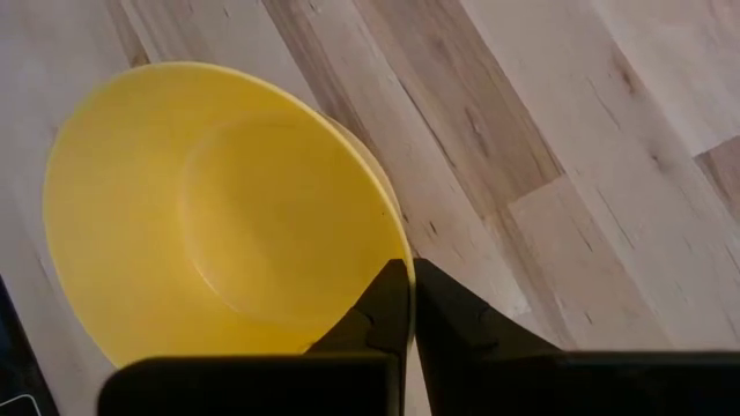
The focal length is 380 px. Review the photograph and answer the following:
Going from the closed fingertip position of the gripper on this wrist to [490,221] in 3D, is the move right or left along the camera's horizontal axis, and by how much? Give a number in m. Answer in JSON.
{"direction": "right", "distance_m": 0.044}

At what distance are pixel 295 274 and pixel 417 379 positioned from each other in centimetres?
10.0

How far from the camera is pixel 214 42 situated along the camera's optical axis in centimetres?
22.8

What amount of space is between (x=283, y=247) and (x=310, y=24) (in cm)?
13.3

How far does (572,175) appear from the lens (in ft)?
0.555

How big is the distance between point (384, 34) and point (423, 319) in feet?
0.523

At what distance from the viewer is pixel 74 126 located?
0.106 metres

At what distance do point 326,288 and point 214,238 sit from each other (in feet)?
0.164

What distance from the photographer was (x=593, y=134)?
0.166 meters

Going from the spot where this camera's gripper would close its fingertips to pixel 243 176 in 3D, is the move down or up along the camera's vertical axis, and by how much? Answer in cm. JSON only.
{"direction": "up", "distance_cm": 3.1}

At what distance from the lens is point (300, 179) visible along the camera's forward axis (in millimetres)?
132

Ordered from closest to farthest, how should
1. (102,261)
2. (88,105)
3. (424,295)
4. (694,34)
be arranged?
(424,295) → (88,105) → (102,261) → (694,34)

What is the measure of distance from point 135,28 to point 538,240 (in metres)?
0.283

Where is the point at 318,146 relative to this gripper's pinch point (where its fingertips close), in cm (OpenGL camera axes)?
(-3.1, 4.0, -1.5)

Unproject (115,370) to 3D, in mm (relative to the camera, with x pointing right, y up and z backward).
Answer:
(-196, -118, -274)

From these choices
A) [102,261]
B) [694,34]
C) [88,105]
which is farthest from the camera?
[694,34]

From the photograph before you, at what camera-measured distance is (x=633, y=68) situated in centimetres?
15.9

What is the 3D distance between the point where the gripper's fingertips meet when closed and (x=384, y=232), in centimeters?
2.1

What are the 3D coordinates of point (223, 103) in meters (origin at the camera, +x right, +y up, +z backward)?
(-0.049, 0.034, -0.118)

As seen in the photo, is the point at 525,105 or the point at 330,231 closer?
the point at 330,231

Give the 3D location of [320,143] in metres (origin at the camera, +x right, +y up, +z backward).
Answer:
(-0.019, 0.022, -0.124)

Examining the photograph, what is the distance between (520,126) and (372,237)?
9.7 centimetres

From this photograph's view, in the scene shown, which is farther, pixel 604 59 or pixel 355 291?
pixel 604 59

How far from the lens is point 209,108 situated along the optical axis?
120 millimetres

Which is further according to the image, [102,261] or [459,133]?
[459,133]

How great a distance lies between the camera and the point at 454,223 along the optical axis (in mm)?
188

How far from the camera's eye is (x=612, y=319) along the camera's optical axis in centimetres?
16.8
